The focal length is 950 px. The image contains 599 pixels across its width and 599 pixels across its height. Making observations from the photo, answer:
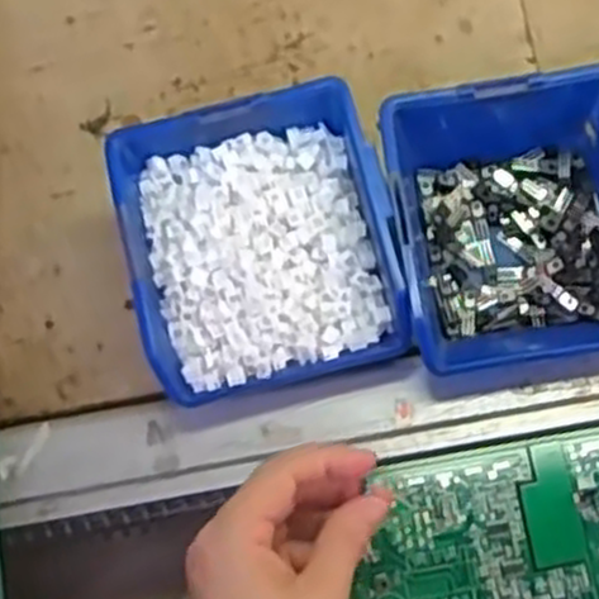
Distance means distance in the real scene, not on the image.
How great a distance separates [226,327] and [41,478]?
116 mm

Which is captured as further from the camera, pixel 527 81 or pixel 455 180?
pixel 455 180

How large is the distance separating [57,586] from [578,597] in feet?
0.987

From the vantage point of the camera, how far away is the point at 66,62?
1.811ft

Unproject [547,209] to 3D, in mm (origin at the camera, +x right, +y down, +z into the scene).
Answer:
(127, -46, 479)

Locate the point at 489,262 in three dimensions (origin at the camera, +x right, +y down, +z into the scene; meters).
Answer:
(0.098, -0.019, 0.483)

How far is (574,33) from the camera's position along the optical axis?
519 mm

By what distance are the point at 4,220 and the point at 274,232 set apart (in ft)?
0.524

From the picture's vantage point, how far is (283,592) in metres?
0.348

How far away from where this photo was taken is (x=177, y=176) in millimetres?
478

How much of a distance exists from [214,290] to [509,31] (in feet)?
0.729

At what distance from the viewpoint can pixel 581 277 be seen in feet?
1.519

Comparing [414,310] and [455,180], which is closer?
[414,310]

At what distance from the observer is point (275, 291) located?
453 mm

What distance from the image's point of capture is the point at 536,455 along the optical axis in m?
0.447

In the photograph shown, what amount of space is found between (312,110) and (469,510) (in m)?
0.210

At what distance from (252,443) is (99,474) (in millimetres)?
74

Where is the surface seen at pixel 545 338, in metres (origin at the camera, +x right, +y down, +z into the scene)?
(0.120, 0.019, 0.455)

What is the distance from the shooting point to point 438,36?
20.84 inches

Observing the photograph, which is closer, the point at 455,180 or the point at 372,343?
the point at 372,343

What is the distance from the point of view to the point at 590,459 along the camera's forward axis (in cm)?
44.1
